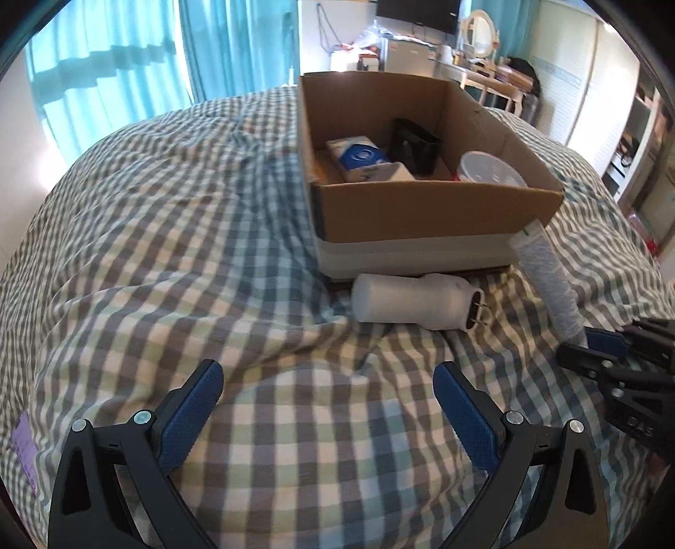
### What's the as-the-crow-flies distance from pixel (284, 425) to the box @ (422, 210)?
Looks like 5.1 inches.

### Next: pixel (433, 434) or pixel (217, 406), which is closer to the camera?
Pixel (217, 406) is closer.

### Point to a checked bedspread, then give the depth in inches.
(168, 253), 6.4 inches

